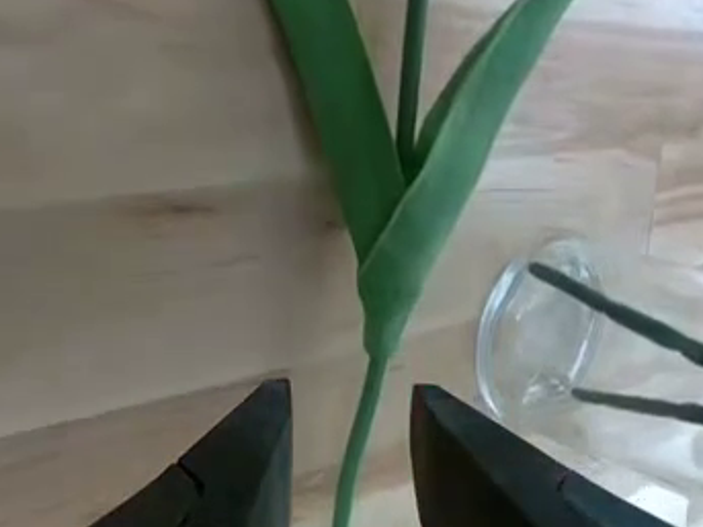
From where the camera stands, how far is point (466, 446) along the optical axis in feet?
0.267

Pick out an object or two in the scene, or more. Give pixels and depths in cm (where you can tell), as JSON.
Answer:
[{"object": "blue-flower vase", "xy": [665, 419]}, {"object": "stem", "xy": [359, 398], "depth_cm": 17.1}]

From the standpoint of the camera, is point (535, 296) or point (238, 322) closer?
point (238, 322)

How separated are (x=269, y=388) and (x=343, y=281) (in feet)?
0.204

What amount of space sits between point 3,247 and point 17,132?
21 mm

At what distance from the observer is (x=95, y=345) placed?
0.129m

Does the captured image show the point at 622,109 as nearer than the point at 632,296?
Yes

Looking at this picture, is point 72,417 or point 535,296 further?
point 535,296

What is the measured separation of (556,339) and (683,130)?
0.080 m

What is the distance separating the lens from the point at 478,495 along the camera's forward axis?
2.96 inches

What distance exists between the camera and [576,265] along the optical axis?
0.209 m

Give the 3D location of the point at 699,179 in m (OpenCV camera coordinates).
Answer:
(0.117, -0.028, 0.236)

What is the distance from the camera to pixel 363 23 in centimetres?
14.8

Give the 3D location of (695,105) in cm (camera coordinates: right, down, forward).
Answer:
(11.0, -5.0, 22.4)

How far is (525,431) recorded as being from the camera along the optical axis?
0.699ft

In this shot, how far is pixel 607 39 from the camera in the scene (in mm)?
194

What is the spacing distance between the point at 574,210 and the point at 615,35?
0.161ft

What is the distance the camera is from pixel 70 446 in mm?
130
